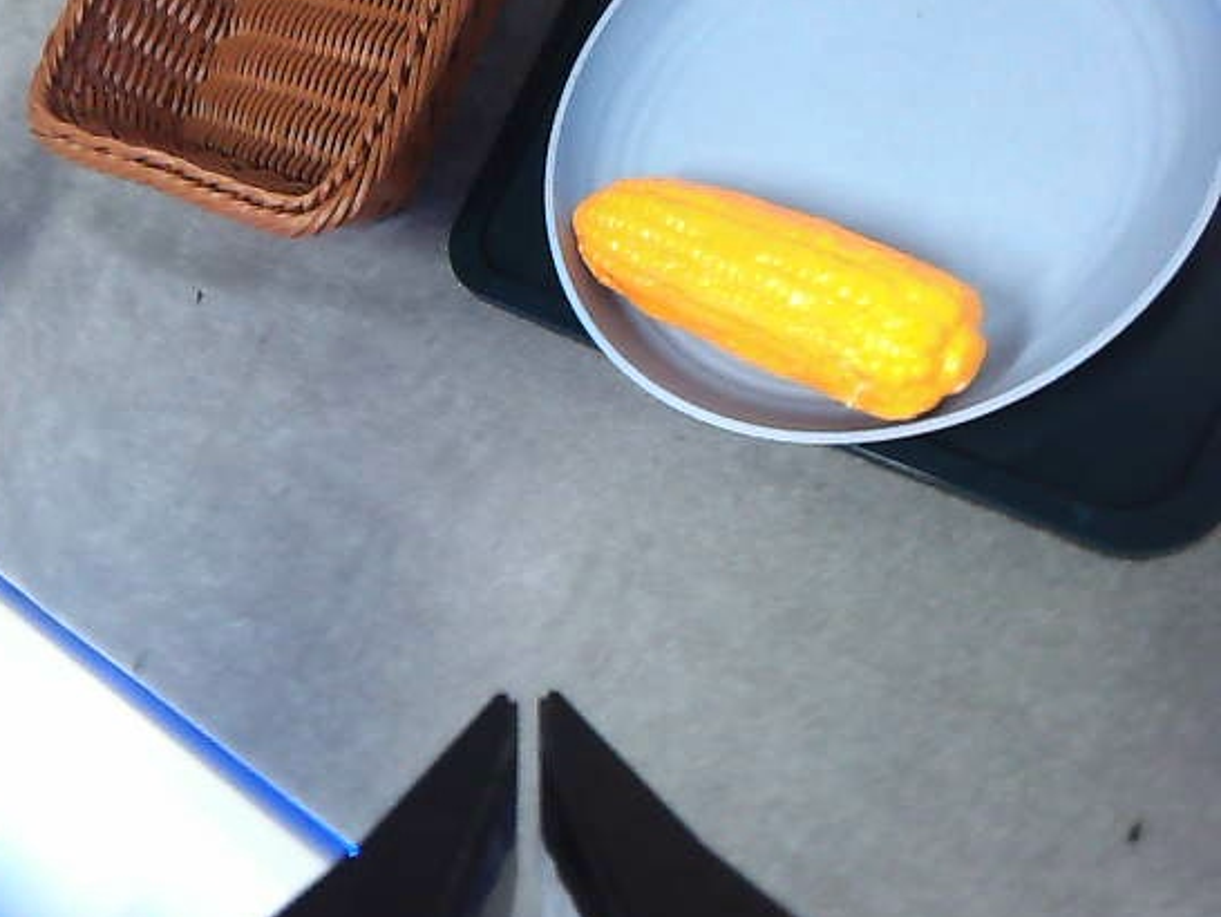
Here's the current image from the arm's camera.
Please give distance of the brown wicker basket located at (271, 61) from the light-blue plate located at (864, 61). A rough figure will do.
Looks like 254 millimetres.
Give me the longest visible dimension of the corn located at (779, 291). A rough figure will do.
Around 132 millimetres long.
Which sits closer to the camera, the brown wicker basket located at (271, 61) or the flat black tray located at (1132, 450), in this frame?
The flat black tray sits closer.
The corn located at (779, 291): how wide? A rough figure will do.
Approximately 45 millimetres.
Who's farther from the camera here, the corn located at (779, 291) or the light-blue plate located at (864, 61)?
The light-blue plate.
